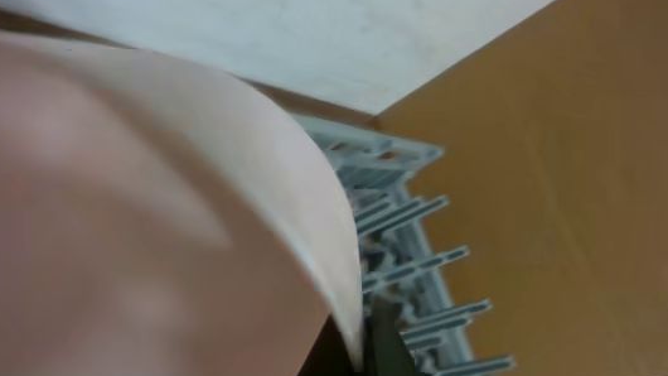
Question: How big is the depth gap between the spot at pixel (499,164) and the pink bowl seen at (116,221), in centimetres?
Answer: 34.2 cm

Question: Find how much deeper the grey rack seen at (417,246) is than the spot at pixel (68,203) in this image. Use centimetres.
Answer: 29.3 cm

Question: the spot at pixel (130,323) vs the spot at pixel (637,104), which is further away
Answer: the spot at pixel (637,104)

